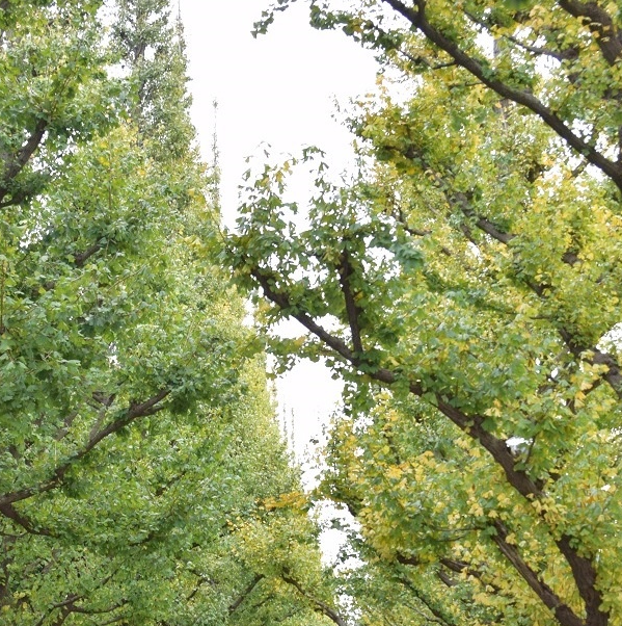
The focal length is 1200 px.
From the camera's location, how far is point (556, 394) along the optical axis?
8717 mm

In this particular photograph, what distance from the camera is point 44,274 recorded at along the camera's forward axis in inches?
436

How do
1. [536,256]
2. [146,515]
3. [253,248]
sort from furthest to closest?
[146,515]
[536,256]
[253,248]

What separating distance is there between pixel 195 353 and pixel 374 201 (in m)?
2.82

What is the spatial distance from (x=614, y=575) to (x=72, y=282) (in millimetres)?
4811

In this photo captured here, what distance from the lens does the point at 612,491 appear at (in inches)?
336

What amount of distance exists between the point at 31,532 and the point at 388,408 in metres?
4.81

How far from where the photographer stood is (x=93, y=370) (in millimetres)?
11072

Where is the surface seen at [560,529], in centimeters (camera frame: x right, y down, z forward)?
(171, 149, 822)

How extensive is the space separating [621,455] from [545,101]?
3138mm

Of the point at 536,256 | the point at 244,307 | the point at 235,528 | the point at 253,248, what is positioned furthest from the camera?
the point at 244,307

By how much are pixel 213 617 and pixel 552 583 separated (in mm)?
16674

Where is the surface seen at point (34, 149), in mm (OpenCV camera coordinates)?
(-2465, -1457, 10738)

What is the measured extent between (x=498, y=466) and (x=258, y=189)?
280 cm

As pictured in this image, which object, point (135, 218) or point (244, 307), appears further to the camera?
point (244, 307)

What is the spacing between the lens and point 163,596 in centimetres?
1904

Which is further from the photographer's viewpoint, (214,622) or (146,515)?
(214,622)

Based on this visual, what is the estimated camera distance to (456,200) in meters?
10.9

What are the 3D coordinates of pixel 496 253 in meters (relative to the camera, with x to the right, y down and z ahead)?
(1.71, -0.55, 11.10)

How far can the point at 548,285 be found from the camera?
10.4 metres

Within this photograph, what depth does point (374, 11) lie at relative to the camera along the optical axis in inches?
323

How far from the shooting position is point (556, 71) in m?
9.77

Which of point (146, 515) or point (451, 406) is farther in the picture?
point (146, 515)
